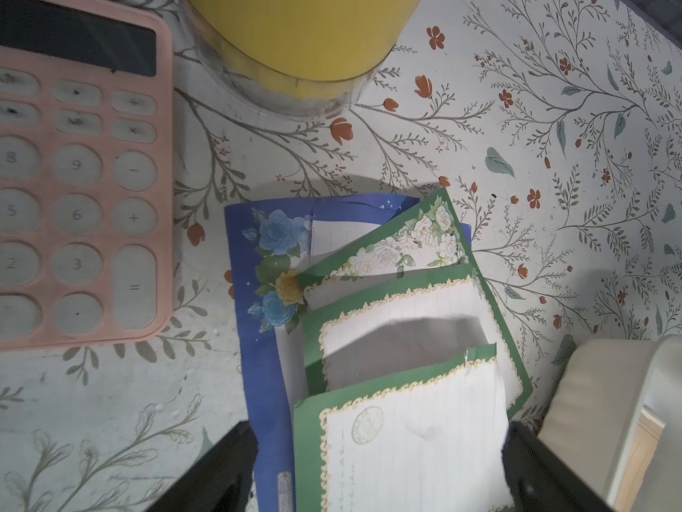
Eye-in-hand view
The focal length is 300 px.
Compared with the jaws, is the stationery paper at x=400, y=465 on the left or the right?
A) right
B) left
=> A) right
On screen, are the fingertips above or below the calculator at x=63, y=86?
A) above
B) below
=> B) below
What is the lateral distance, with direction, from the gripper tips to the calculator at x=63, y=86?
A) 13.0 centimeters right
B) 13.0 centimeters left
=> B) 13.0 centimeters left
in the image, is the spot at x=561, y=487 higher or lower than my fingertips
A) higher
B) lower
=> B) lower
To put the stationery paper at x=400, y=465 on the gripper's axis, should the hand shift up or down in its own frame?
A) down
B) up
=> A) down
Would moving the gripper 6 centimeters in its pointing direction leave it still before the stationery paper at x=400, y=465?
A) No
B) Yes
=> A) No
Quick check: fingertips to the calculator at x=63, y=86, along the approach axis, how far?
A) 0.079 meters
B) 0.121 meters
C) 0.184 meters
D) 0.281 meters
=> A) 0.079 meters
